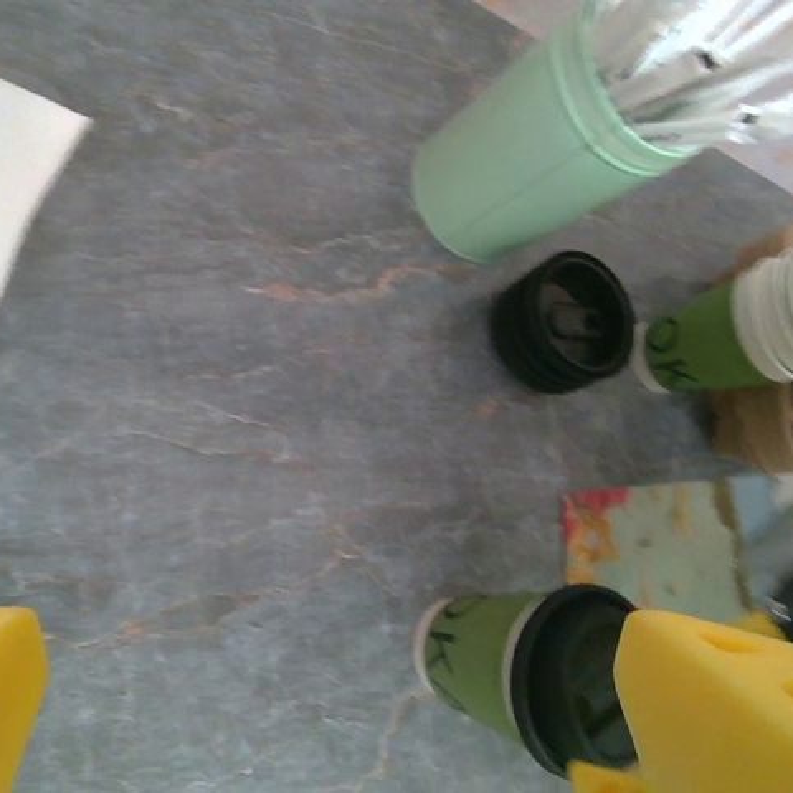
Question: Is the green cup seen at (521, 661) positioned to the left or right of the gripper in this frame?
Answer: Right.

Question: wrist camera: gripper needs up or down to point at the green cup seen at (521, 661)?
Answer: Down.

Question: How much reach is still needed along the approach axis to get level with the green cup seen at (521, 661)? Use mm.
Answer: About 146 mm.

